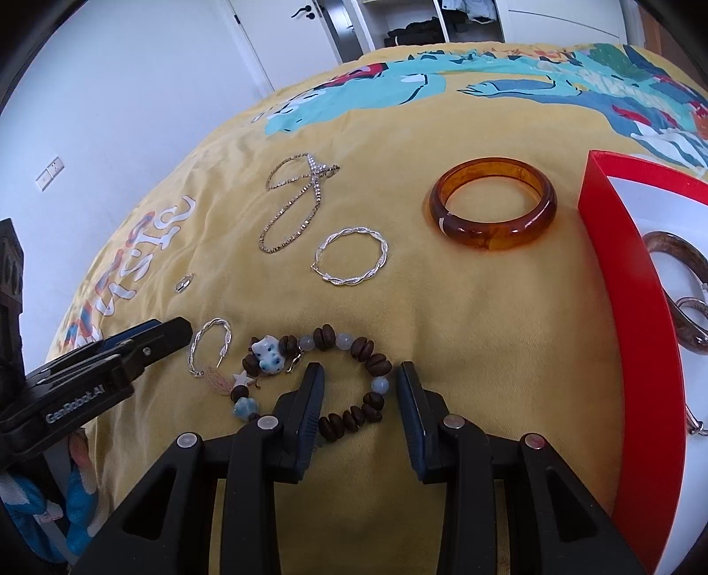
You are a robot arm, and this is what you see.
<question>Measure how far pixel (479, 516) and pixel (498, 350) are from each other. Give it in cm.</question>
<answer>6.3 centimeters</answer>
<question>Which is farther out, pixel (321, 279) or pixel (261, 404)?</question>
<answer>pixel (321, 279)</answer>
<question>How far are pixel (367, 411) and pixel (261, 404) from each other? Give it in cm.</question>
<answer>5.0 centimeters</answer>
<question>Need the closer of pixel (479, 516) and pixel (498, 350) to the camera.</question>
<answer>pixel (479, 516)</answer>
